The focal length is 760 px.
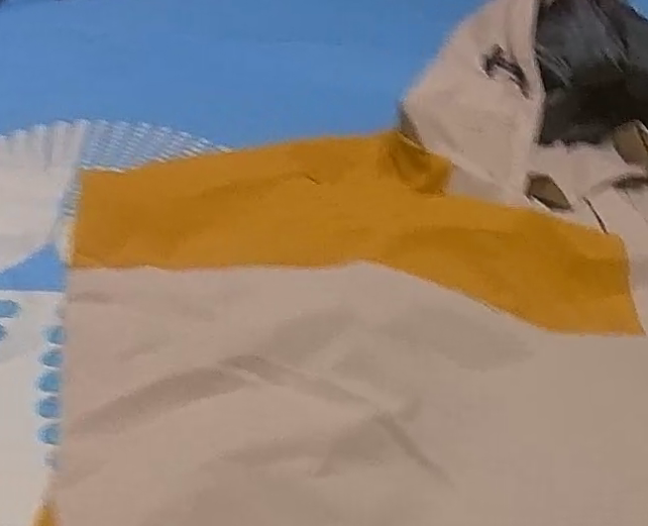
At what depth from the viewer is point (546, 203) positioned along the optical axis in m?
0.405

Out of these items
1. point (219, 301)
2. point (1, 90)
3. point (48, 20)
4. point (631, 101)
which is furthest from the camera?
point (48, 20)

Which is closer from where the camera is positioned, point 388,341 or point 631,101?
point 388,341

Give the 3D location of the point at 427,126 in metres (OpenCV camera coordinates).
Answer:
(0.054, -0.074, 0.397)

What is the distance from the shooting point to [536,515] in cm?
27.4

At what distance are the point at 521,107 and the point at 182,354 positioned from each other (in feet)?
0.785

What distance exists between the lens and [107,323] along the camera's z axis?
319mm

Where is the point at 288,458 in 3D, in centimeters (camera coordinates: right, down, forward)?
(-1.4, 7.5, 28.0)

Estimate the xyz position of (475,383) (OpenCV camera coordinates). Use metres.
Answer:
(0.065, 0.051, 0.313)

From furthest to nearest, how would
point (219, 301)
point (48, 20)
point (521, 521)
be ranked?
point (48, 20), point (219, 301), point (521, 521)

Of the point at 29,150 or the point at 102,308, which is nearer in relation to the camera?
the point at 102,308

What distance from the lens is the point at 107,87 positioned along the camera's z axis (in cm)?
52.3

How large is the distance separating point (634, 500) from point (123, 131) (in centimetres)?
37.9

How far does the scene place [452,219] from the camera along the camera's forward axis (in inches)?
13.76

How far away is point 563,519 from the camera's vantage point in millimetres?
273

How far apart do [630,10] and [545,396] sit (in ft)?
0.970

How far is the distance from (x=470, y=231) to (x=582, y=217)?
95 millimetres

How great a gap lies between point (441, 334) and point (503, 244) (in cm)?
6.0

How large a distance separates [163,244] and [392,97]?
0.235 m

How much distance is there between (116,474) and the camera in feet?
0.878

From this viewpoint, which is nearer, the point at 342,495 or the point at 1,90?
the point at 342,495

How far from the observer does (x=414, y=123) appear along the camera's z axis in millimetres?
397

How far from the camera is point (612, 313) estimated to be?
0.338 meters
